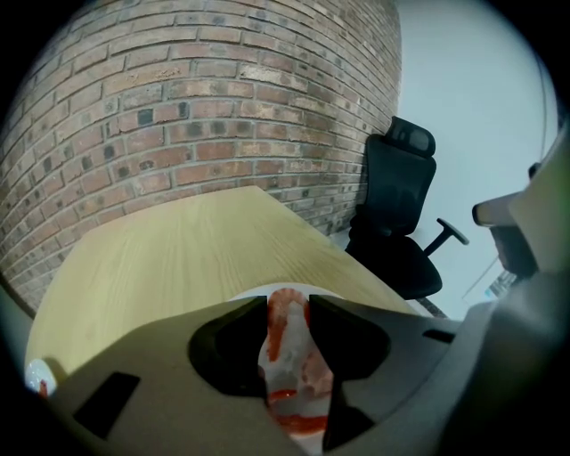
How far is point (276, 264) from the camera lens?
6.34 inches

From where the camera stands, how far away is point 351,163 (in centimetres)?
65.0

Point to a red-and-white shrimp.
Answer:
(290, 365)

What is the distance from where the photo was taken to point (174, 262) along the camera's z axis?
0.15 m

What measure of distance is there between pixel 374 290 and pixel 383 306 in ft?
0.07

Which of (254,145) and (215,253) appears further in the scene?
(254,145)

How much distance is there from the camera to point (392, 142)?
1.903ft

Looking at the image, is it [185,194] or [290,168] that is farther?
[290,168]

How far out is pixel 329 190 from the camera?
66.9 centimetres

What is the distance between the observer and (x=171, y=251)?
0.16 m

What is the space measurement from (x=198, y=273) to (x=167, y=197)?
0.33m

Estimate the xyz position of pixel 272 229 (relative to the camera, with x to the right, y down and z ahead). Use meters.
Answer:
(-0.024, 0.000, 0.225)

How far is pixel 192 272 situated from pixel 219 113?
397 mm

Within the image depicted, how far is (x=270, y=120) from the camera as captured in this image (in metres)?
0.35

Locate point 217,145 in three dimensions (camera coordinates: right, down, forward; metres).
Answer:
(-0.197, -0.238, 0.320)

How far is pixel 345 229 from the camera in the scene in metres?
1.00

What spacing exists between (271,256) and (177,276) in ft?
0.40

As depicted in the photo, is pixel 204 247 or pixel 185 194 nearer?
pixel 204 247
